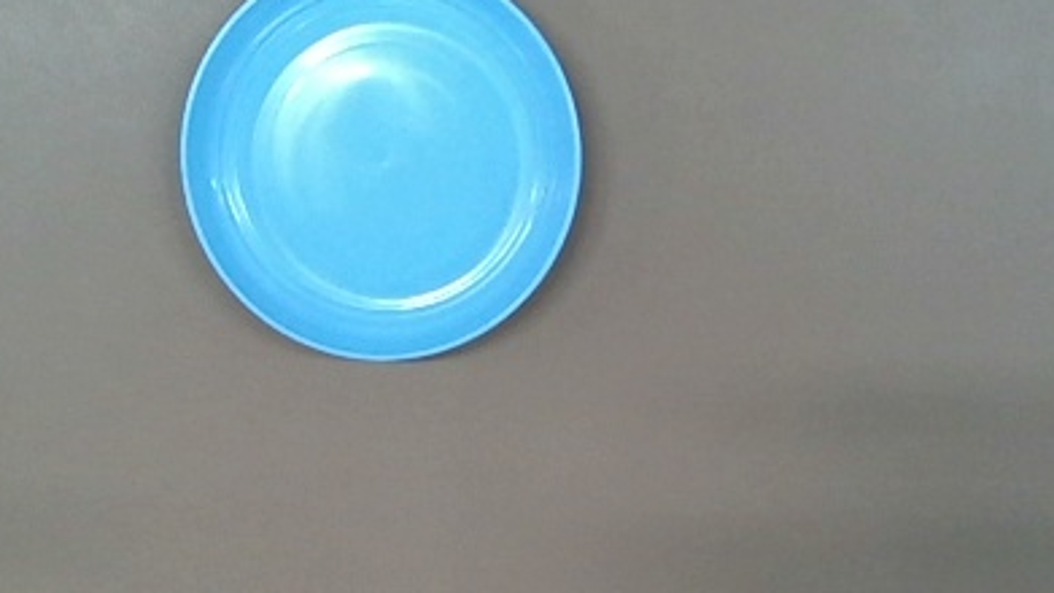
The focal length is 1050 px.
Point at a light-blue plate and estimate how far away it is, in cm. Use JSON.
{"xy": [384, 154], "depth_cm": 52.9}
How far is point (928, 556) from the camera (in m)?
0.56
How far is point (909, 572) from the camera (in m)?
0.57
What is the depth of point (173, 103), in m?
0.54
